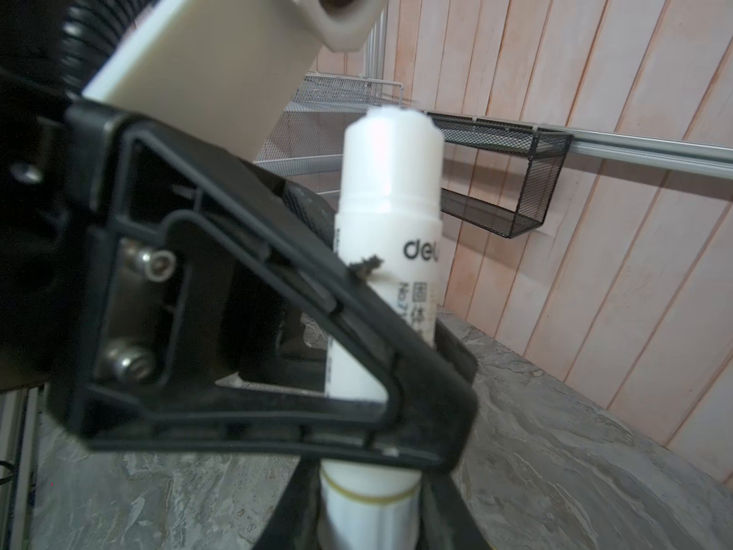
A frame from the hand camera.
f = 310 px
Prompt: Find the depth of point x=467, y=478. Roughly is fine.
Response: 41 centimeters.

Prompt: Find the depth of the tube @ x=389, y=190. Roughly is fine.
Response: 6 centimeters.

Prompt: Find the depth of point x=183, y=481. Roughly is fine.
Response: 39 centimeters.

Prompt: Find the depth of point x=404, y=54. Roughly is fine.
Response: 67 centimeters.

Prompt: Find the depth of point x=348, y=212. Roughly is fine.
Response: 7 centimeters.

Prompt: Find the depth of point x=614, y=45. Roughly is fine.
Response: 42 centimeters.

